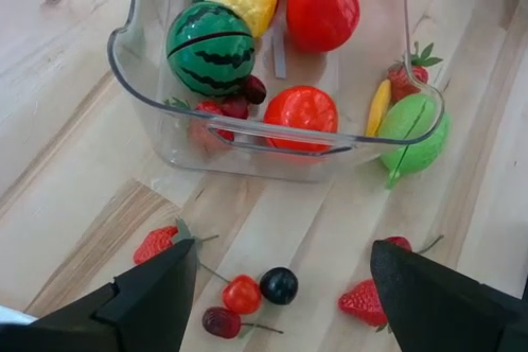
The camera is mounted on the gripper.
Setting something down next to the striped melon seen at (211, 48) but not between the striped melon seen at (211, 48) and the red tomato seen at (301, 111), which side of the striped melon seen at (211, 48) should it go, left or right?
left
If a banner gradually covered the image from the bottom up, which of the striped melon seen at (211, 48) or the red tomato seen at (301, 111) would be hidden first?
the red tomato
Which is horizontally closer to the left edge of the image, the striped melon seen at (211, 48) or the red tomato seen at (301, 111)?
the striped melon
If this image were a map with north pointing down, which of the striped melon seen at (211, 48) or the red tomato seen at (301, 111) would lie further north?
the red tomato
